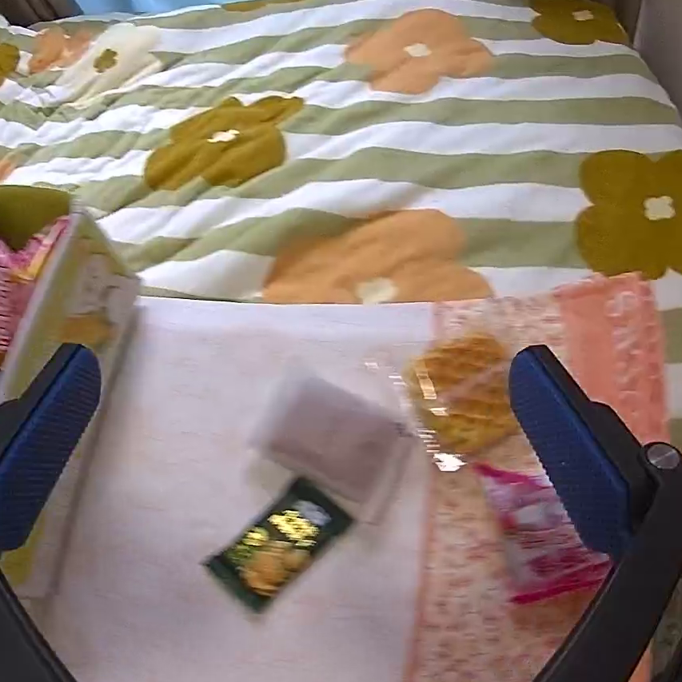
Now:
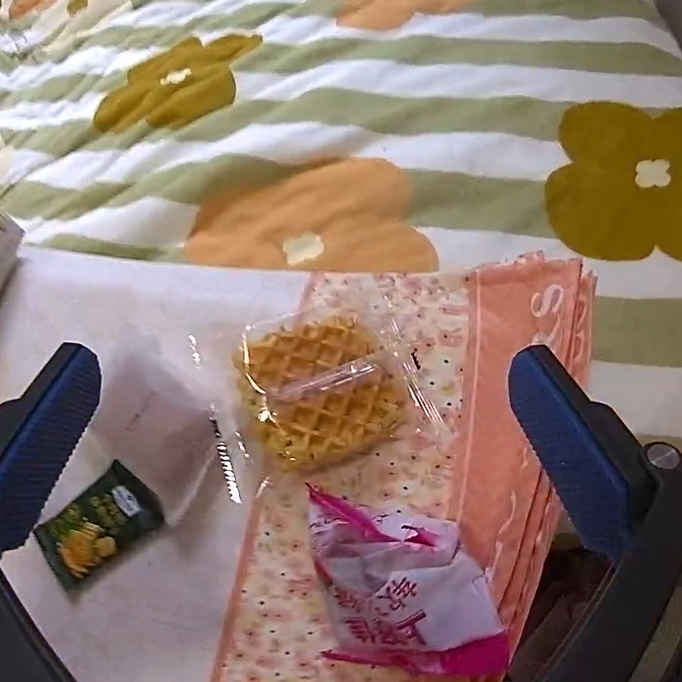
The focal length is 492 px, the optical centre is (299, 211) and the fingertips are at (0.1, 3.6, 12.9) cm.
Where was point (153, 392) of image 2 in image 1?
[339, 411]
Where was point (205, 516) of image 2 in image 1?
[389, 511]
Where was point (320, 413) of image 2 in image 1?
[487, 402]
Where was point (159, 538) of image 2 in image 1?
[347, 540]
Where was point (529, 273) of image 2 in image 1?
[603, 286]
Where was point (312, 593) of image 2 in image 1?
[489, 555]
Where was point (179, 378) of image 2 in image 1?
[355, 396]
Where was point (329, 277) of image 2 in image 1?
[449, 304]
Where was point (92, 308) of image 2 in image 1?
[237, 348]
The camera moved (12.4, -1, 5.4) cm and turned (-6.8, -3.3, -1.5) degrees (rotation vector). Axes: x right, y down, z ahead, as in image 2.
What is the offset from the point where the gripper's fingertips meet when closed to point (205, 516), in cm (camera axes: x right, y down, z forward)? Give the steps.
Same point in image 1: (389, 511)
Lens distortion: too large to triangulate
Estimated depth ~ 24.0 cm
Right of the camera ~ -5.5 cm
Down from the camera ~ 17.6 cm
From the fingertips = (right, down, depth) - fingertips = (-5.5, 17.6, 24.0) - (0.1, 3.6, 12.9) = (-5.6, 14.0, 11.1) cm
Between the fingers? no
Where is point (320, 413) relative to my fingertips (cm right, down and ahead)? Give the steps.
Same point in image 1: (487, 402)
Lens distortion: too large to triangulate
Estimated depth ~ 23.8 cm
Right of the camera ~ 1.0 cm
Down from the camera ~ 10.4 cm
From the fingertips = (right, down, depth) - fingertips = (1.0, 10.4, 23.8) - (0.1, 3.6, 12.9) = (0.9, 6.8, 10.9) cm
Between the fingers? no
